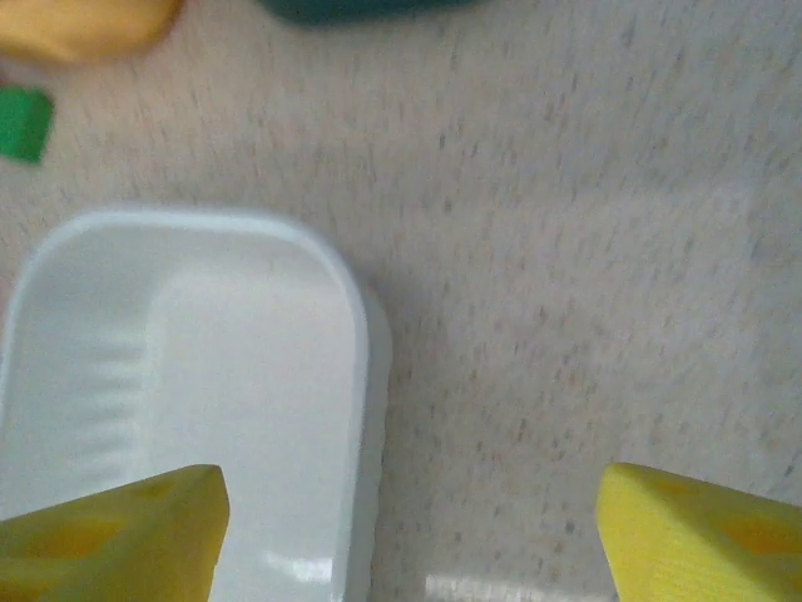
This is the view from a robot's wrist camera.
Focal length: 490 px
1. Which way, right or left, should you tell someone standing behind the camera and facing the same way to turn so the orange-yellow bin at [75, 25] is straight ahead?
Left
2. To centre the orange-yellow bin at [75, 25] in a zoomed-in view, which direction should the view window pan, right or left?
Left
